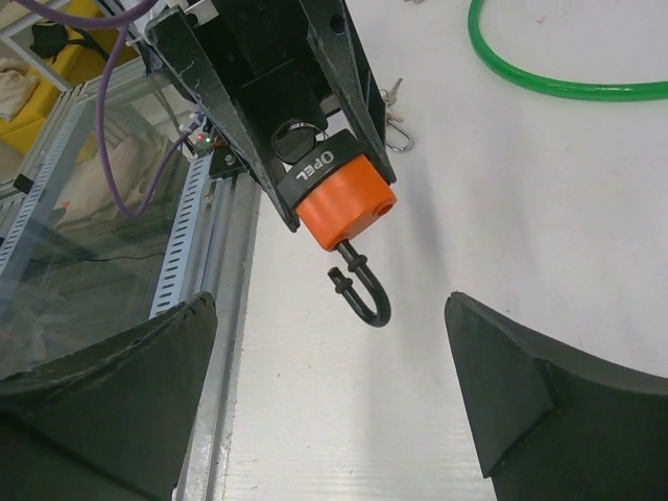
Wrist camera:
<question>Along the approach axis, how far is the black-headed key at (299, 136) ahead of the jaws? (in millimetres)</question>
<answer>97</answer>
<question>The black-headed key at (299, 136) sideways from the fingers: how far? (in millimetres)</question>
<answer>left: 17</answer>
